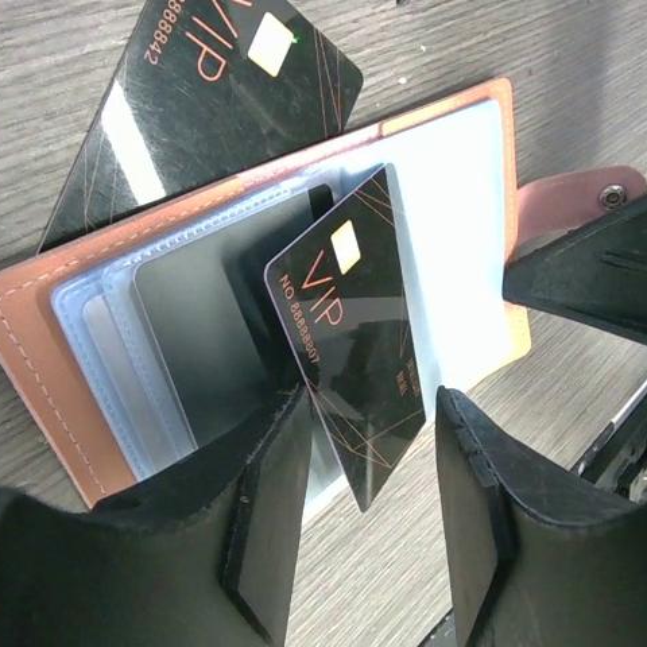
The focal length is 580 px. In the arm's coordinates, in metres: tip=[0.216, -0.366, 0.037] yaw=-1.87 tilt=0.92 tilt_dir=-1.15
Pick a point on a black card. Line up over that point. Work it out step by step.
Black card: at (334, 279)
Going straight down, the gripper lands at: (336, 383)
Error right in the picture ≈ -0.001 m
Error up in the picture ≈ 0.029 m
Picture right, in the arm's axes = (cos(yaw), sin(yaw)) = (cos(-1.87), sin(-1.87)) = (-0.295, -0.956)
Picture up, in the arm's axes = (-sin(yaw), cos(yaw)) = (0.956, -0.295)
Move = error right × picture right + error up × picture up = -0.001 × (-0.295, -0.956) + 0.029 × (0.956, -0.295) = (0.028, -0.008) m
New position = tip + move = (0.216, -0.366) + (0.028, -0.008) = (0.244, -0.374) m
Length of the move = √(0.028² + (-0.008)²) = 0.029 m
Lined up to begin with (within 0.02 m)? 0.029 ≥ 0.02, so no
